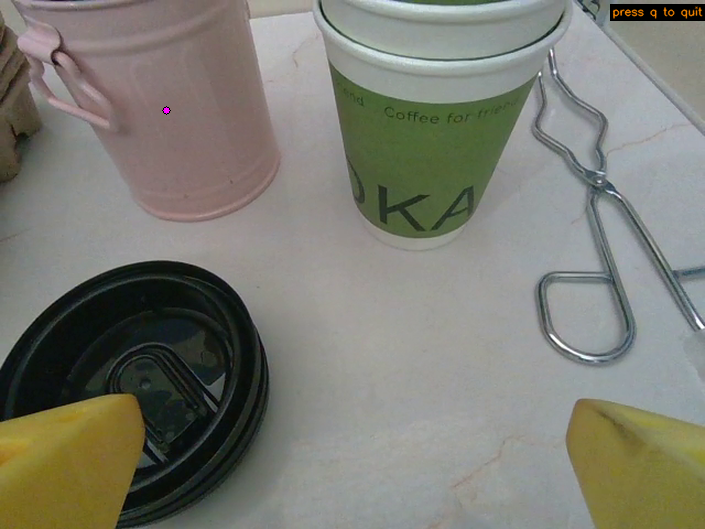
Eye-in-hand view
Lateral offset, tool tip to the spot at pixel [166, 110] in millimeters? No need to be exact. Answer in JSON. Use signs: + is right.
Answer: {"right_mm": -81}
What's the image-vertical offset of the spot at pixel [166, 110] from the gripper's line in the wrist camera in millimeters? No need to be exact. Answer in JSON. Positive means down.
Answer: {"down_mm": -48}
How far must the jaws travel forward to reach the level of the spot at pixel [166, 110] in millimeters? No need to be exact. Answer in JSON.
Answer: {"value_mm": 123}
